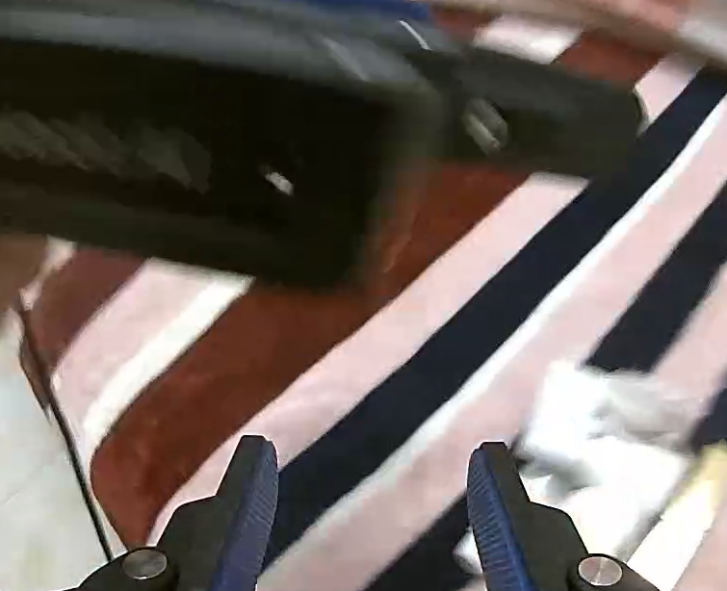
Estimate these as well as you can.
Question: depth from camera for point (693, 140)
Report lengths in mm.
Answer: roughly 364 mm

Question: Please tell me the depth of point (703, 549) as seen from the camera. Report lengths in mm.
Answer: roughly 211 mm

Question: distance camera point (134, 272)
Report lengths in mm.
Answer: roughly 375 mm

